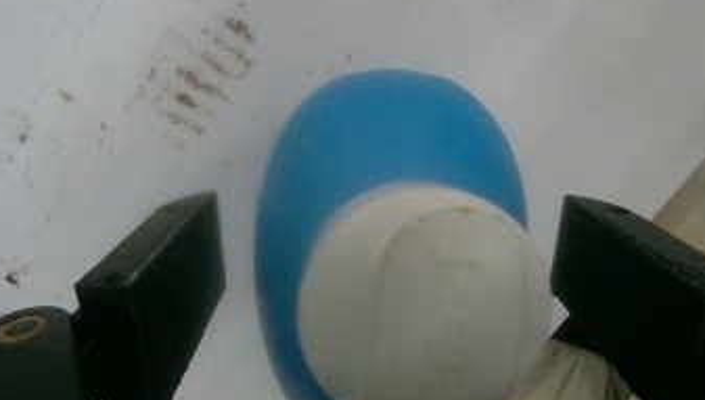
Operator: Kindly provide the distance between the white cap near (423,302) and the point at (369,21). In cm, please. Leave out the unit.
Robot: 20.9
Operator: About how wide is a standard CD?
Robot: A standard CD is about 12 centimetres across.
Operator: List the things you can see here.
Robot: A blue container with a white cap, two black gripper jaws, a pale surface with brown smudges, and part of something beige at the lower right.
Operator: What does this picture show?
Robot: A blue bottle-like object with a white cap sits between two black gripper jaws, above a pale surface with brown marks.
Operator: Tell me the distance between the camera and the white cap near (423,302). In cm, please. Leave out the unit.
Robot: 4.8
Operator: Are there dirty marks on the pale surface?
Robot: Yes, there are brown marks.
